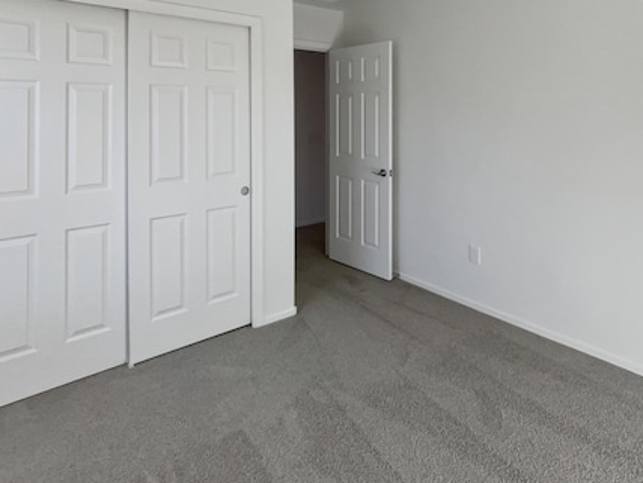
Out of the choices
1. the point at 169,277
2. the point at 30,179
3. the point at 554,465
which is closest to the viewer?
the point at 554,465

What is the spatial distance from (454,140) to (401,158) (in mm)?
581

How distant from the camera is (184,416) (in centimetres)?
241

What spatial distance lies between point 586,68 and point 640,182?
717mm

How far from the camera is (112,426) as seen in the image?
234cm

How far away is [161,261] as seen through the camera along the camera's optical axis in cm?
292

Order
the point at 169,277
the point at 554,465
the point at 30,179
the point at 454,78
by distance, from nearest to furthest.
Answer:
the point at 554,465
the point at 30,179
the point at 169,277
the point at 454,78

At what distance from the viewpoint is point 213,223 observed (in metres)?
3.08

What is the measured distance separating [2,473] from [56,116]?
1.56 metres

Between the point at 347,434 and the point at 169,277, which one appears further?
the point at 169,277

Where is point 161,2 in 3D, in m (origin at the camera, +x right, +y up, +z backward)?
(-0.86, 1.29, -2.62)

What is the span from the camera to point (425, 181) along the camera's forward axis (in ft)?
12.7

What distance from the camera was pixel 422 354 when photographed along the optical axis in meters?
2.96

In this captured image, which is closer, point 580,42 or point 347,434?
point 347,434

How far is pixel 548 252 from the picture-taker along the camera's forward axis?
3.08 m

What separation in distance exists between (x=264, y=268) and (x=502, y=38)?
218cm

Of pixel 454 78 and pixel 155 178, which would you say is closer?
pixel 155 178

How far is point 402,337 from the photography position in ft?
10.4

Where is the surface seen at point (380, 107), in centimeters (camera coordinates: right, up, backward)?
(48, 108, -391)

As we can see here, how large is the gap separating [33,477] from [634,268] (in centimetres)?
298

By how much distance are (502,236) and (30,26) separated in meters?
2.96

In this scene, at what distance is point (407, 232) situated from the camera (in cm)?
412

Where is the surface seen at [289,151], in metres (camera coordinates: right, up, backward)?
(-0.21, 0.61, -3.31)
